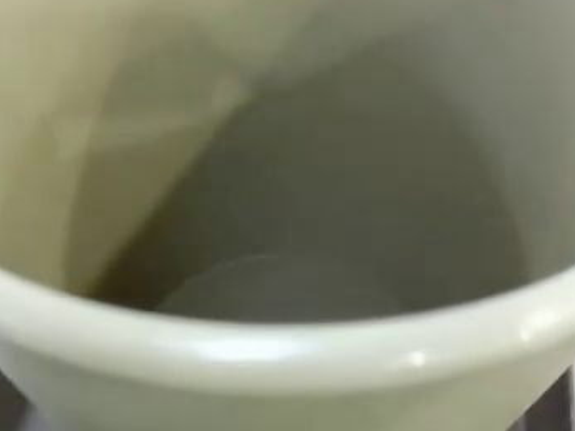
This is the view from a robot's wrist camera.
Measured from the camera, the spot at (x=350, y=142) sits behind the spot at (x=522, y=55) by 3.8 centimeters.
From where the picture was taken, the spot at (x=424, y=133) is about 12.3 centimeters away.
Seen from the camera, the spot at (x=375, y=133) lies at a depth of 13.0 centimeters.
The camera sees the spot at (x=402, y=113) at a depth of 12.4 centimeters.
